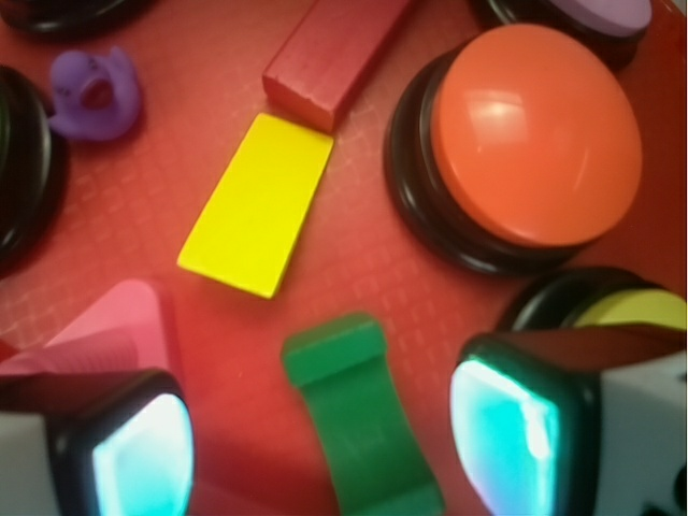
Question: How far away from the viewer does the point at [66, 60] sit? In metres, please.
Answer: 0.101 m

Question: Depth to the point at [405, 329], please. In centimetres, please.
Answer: 12.8 cm

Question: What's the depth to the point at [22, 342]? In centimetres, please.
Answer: 11.9 cm

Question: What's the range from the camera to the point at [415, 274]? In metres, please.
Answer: 0.130 m

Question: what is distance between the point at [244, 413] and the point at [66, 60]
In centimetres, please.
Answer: 12.8 cm

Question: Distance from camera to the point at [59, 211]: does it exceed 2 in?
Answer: yes

